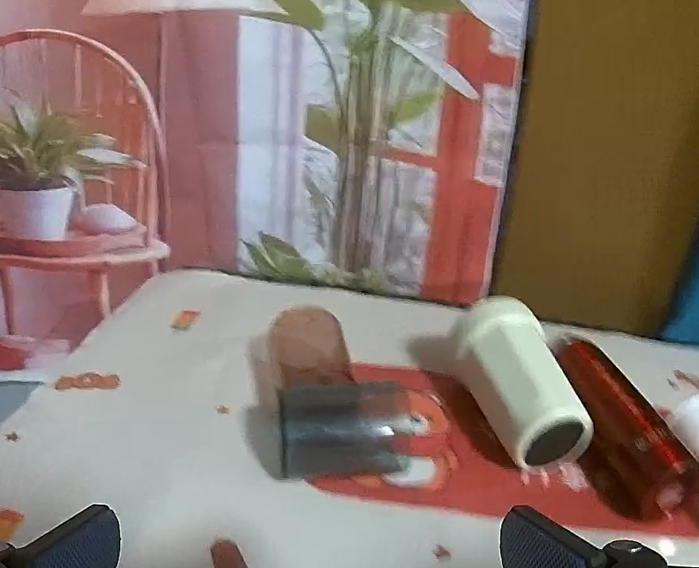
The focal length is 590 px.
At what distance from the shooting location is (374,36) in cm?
75.7

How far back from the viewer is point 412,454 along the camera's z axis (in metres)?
0.45

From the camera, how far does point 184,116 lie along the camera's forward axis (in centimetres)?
79.6

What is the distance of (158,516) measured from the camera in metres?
0.36

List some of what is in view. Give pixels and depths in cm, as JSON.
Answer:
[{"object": "brown cup", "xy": [307, 349], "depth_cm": 47.1}, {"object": "table", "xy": [161, 468], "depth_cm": 40.9}]

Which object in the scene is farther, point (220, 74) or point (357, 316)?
point (220, 74)

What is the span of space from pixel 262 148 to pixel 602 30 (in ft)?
1.63

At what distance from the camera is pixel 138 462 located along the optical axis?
41.1 cm

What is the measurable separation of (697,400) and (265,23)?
2.221 ft

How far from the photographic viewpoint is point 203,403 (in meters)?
0.48

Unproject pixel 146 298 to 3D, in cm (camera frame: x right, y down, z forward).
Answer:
(-23.2, 1.3, 65.4)

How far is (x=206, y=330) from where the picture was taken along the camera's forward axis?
59.8 cm

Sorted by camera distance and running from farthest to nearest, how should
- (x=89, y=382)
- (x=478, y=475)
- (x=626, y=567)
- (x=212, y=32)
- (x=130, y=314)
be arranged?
1. (x=212, y=32)
2. (x=130, y=314)
3. (x=89, y=382)
4. (x=478, y=475)
5. (x=626, y=567)

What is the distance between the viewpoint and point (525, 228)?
0.84m

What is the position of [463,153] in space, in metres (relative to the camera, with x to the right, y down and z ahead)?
(0.164, -0.191, 0.830)

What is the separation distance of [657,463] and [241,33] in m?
0.70

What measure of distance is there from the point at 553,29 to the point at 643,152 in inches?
8.02

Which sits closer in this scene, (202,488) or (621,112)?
(202,488)
